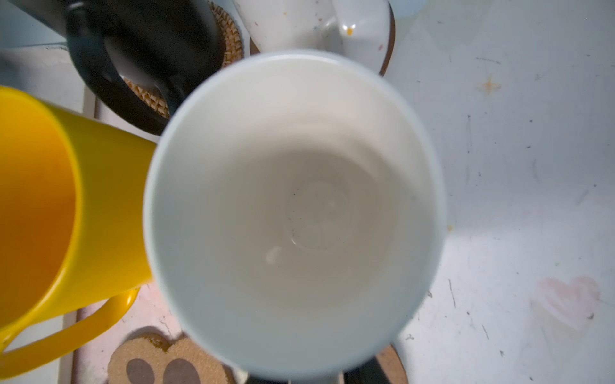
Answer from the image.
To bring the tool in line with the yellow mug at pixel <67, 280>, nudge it left.
